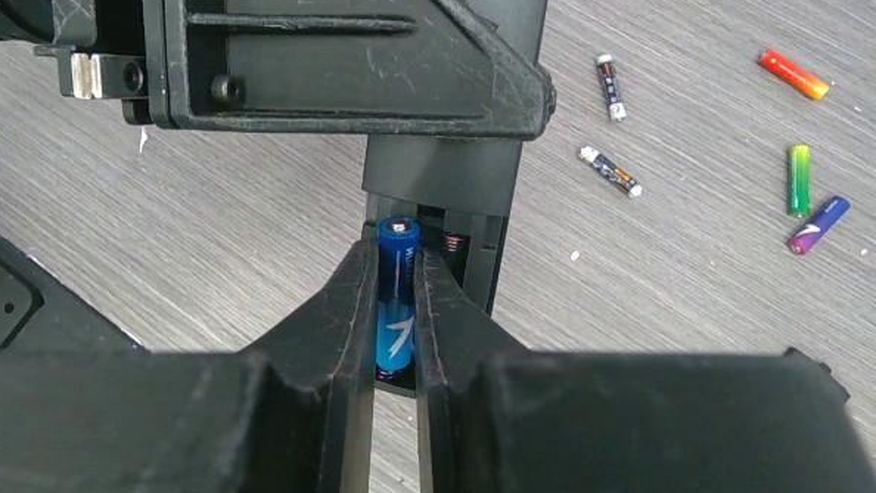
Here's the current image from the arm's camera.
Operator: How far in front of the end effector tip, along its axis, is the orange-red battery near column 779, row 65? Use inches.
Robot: 8.2 in.
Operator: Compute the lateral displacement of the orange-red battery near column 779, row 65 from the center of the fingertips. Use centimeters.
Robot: Right: 23.5 cm.
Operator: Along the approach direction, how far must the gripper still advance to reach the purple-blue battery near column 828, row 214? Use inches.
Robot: 4.9 in.
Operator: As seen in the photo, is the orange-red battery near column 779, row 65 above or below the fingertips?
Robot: Above.
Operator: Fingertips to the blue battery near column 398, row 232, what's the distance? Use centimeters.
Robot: 1.4 cm.
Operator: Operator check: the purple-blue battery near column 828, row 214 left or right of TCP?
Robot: Right.
